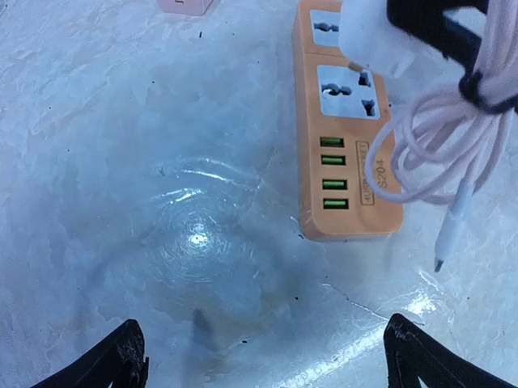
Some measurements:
Q1. Considering only the white plug at <374, 36> and the orange power strip at <345, 138>, is the white plug at <374, 36> in the background or the foreground?
[a] the foreground
[b] the background
A1. a

Q2. Turn the image a quarter turn counterclockwise. Which of the orange power strip at <345, 138> or the white plug at <374, 36> would then be further left?
[a] the white plug
[b] the orange power strip
A2. a

Q3. To bring the camera into contact with one of the white plug at <374, 36> or the orange power strip at <345, 138>, which needs less travel?
[a] the white plug
[b] the orange power strip
A3. a

